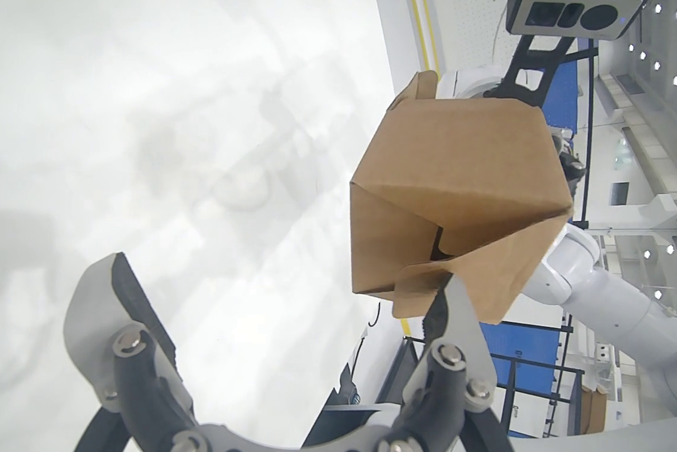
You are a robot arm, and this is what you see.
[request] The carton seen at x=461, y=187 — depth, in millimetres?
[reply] The carton seen at x=461, y=187 lies at roughly 107 millimetres from the camera.
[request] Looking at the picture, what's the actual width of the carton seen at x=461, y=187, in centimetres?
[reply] The span of the carton seen at x=461, y=187 from edge to edge is 8.4 centimetres.
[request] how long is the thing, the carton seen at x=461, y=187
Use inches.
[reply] At full length, the carton seen at x=461, y=187 measures close to 5.3 inches.
